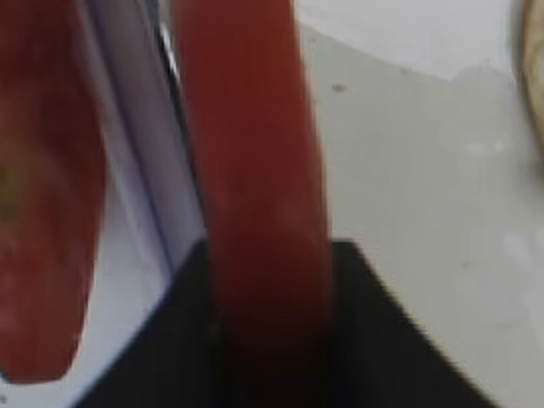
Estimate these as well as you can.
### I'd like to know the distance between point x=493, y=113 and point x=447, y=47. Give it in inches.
That's roughly 0.8 inches.

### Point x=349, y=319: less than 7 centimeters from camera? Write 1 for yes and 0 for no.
0

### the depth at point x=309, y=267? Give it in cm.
I'd say 9.9 centimeters.

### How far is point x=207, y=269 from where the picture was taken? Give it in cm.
10.8 centimeters.

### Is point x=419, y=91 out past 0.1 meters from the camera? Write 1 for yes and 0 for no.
1

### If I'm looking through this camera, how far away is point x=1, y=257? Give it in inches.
Estimated at 6.6 inches.

